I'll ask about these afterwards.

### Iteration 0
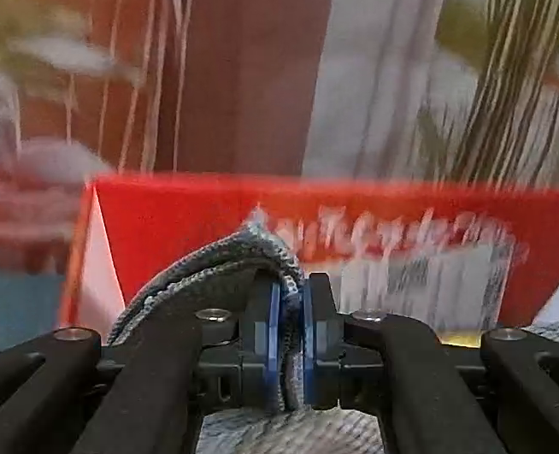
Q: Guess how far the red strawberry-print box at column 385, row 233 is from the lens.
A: Around 33 centimeters

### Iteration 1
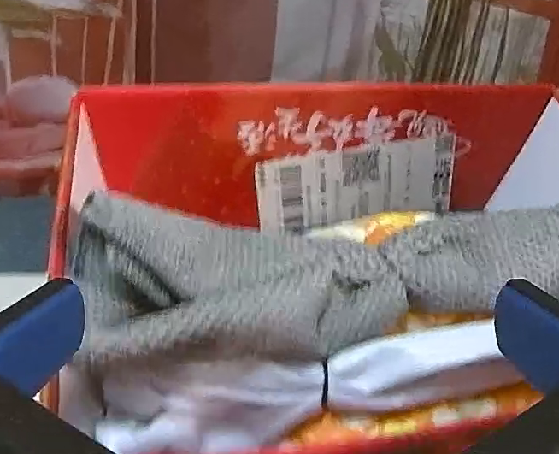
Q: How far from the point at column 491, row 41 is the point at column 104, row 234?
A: Around 49 centimeters

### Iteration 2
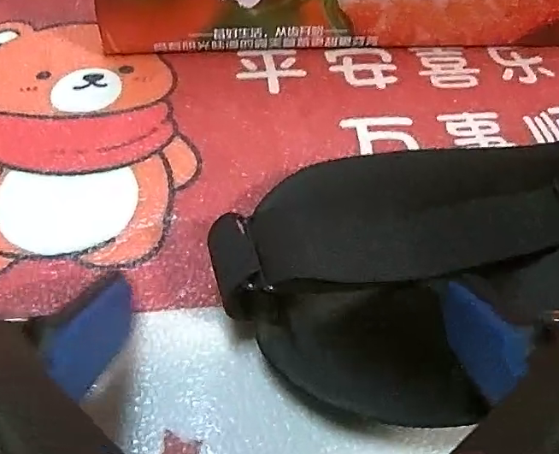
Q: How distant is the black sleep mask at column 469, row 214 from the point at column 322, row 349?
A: Around 5 centimeters
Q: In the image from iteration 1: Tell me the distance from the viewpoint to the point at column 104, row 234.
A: Around 23 centimeters
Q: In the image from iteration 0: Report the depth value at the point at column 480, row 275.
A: Around 36 centimeters

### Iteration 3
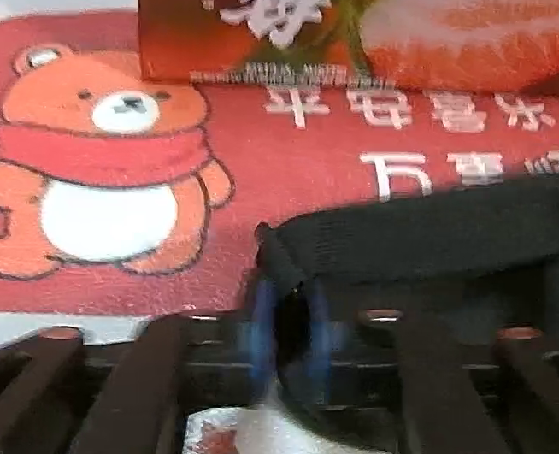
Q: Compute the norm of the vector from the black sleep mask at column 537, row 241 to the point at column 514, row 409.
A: Around 9 centimeters
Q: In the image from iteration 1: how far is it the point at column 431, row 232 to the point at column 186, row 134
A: Around 15 centimeters
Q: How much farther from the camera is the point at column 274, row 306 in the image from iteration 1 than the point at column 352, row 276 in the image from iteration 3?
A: 8 centimeters

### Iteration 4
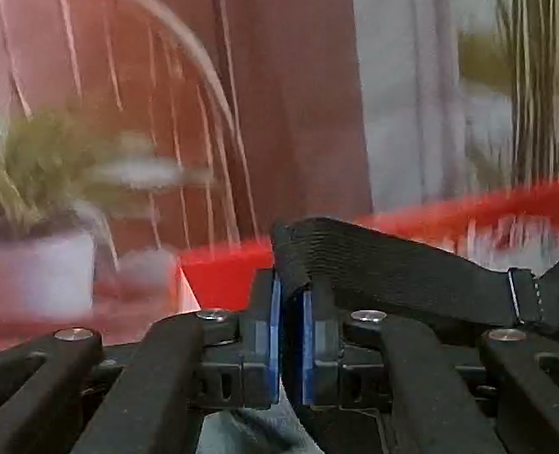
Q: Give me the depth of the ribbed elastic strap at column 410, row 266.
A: Around 16 centimeters
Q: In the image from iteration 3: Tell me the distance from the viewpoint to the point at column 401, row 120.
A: Around 26 centimeters
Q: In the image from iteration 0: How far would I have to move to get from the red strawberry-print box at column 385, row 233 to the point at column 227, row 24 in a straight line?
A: Around 23 centimeters
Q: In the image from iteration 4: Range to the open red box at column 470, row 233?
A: Around 36 centimeters
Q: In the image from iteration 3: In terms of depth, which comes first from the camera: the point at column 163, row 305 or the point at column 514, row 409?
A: The point at column 514, row 409
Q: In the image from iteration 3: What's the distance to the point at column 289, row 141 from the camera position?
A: Around 24 centimeters
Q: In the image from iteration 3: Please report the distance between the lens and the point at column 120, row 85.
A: Around 26 centimeters
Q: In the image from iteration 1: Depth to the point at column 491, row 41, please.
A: Around 59 centimeters
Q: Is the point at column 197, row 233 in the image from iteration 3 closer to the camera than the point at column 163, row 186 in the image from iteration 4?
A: Yes
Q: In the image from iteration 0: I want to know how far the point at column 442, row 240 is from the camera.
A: Around 34 centimeters
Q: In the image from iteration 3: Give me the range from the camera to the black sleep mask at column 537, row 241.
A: Around 16 centimeters
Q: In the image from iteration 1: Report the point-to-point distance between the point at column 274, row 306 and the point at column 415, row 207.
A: Around 21 centimeters
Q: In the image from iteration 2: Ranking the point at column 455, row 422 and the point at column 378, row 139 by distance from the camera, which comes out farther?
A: The point at column 378, row 139
